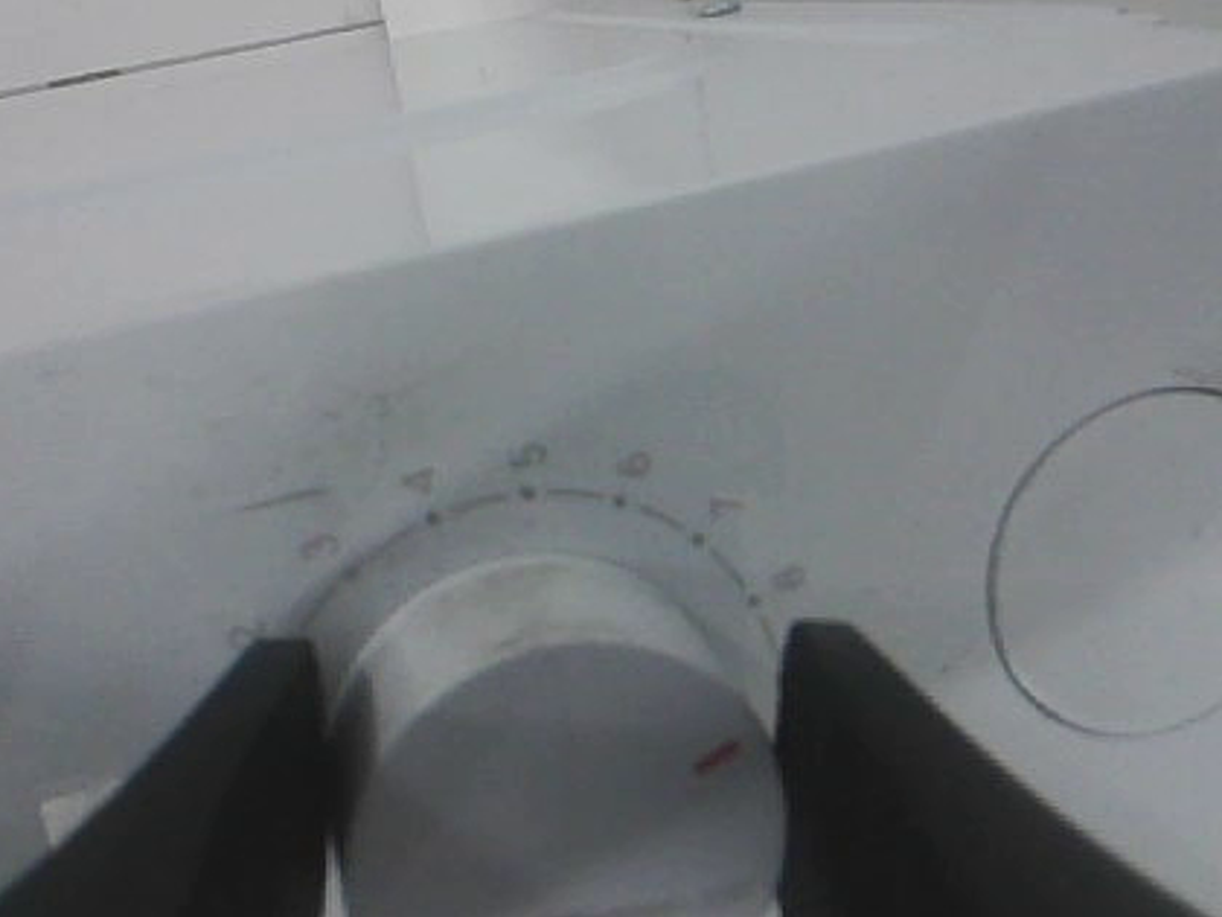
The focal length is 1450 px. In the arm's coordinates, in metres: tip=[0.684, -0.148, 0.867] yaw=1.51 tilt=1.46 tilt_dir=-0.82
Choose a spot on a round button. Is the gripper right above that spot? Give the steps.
Round button: pixel (1150, 560)
Spot straight below the gripper: (526, 742)
Offset right in the picture ~ -0.008 m (as if seen from straight overhead; perspective puts the point's pixel right of the landing spot)
Offset up in the picture ~ -0.009 m (as if seen from straight overhead; perspective puts the point's pixel above the landing spot)
Picture right, in the arm's axes = (cos(yaw), sin(yaw)) = (cos(1.51), sin(1.51)) = (0.061, 0.998)
Picture up, in the arm's axes = (-sin(yaw), cos(yaw)) = (-0.998, 0.061)
Move = offset right * picture right + offset up * picture up = -0.008 * (0.061, 0.998) + (-0.009) * (-0.998, 0.061) = (0.008, -0.009) m
New position = tip + move = (0.684, -0.148) + (0.008, -0.009) = (0.692, -0.157) m
Length of the move = sqrt(0.008**2 + (-0.009)**2) = 0.012 m
Lined up (within 0.02 m)? 0.012 < 0.02, so yes
